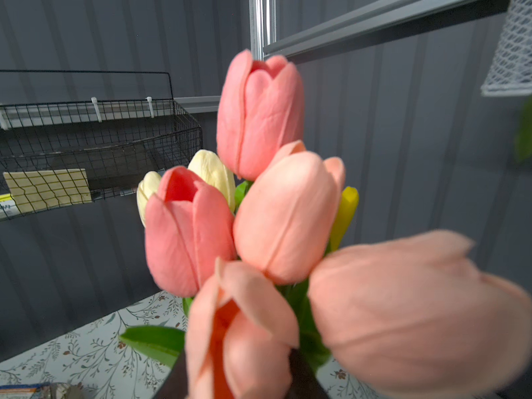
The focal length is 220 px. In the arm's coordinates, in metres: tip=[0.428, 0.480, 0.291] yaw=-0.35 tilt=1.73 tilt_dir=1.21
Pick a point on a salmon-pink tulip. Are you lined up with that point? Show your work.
Salmon-pink tulip: pixel (261, 110)
Where the gripper would land if lowered straight down: (245, 323)
Error right in the picture ≈ 0.009 m
Error up in the picture ≈ 0.008 m
Picture right, in the arm's axes = (cos(yaw), sin(yaw)) = (cos(-0.35), sin(-0.35)) = (0.939, -0.343)
Picture up, in the arm's axes = (-sin(yaw), cos(yaw)) = (0.343, 0.939)
Move = error right * picture right + error up * picture up = 0.009 * (0.939, -0.343) + 0.008 * (0.343, 0.939) = (0.011, 0.004) m
Target = tip + move = (0.428, 0.480) + (0.011, 0.004) = (0.439, 0.484) m
Length of the move = sqrt(0.011^2 + 0.004^2) = 0.012 m
Lined up (within 0.02 m)? 0.012 < 0.02, so yes
